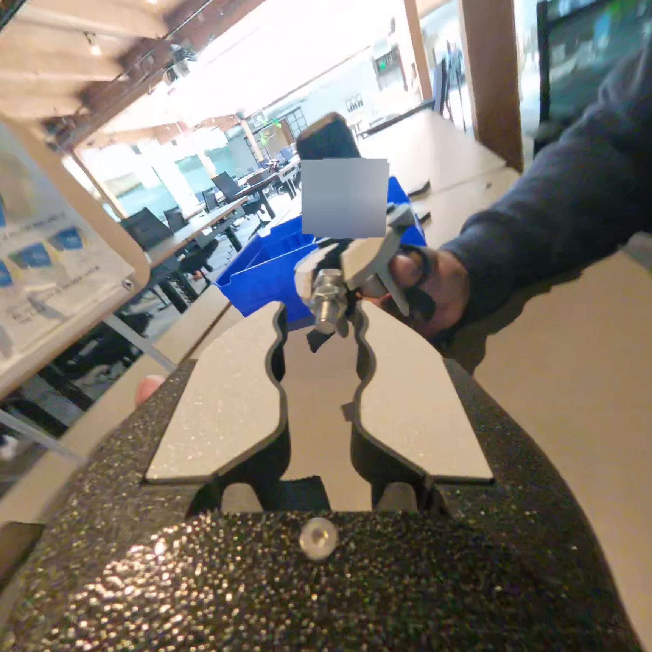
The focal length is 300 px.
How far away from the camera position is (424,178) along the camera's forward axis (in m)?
0.820

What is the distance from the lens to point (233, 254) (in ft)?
12.608

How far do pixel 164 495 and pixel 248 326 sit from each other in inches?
2.34

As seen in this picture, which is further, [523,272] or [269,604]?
[523,272]

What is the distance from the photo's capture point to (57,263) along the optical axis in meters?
0.332

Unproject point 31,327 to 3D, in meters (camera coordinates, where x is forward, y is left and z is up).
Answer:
(0.296, 0.290, -0.002)

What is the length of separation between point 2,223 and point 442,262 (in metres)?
0.424

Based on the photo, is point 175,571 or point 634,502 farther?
point 634,502

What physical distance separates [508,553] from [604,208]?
14.17 inches

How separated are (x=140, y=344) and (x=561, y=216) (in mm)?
492

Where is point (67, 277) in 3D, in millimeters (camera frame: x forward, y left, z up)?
(336, 288, 53)

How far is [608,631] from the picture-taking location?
0.042 m

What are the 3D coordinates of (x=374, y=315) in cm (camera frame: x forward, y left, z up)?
(11.4, -1.8, 0.4)

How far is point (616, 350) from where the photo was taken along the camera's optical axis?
220 mm

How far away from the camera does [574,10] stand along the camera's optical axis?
1135 millimetres

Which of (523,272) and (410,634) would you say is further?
(523,272)

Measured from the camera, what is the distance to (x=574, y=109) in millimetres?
1252

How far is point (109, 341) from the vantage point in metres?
1.948

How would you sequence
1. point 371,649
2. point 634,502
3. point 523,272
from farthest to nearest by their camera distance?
point 523,272 → point 634,502 → point 371,649

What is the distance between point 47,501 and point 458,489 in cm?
50.0

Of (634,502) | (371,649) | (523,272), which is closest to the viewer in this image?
(371,649)

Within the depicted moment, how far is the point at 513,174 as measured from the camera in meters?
0.578
